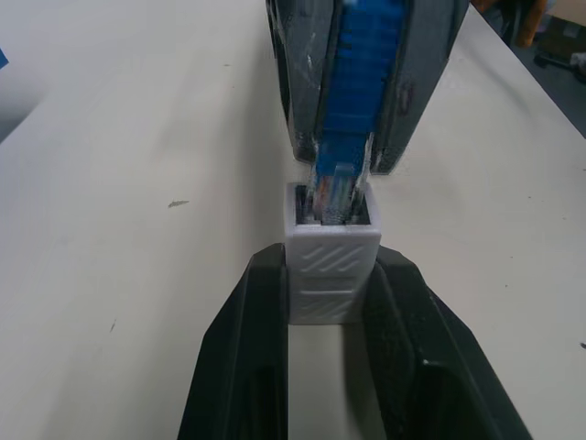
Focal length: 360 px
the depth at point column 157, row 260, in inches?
4.4

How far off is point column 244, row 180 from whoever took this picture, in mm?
139

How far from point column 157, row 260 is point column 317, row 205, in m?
0.061

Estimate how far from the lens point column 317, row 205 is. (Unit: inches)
3.0

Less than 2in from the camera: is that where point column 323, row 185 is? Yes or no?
no

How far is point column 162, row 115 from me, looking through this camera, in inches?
6.7

